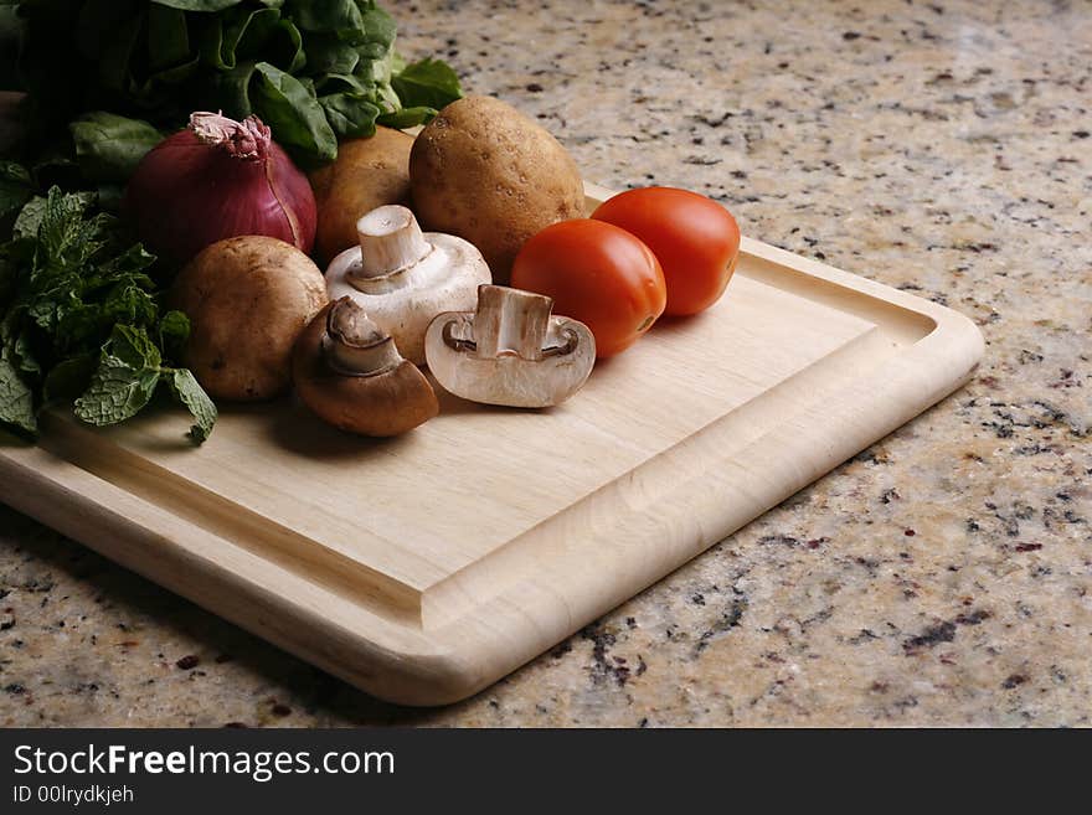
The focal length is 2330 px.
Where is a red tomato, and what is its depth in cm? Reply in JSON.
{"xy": [595, 279], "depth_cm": 83.9}
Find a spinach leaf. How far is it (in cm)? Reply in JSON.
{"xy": [293, 114], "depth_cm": 90.7}
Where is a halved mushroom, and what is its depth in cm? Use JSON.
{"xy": [510, 350], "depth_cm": 82.3}
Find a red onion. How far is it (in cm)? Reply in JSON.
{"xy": [219, 190], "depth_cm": 85.8}
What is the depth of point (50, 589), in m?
0.762
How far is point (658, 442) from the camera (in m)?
0.804
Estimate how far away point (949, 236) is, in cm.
99.3
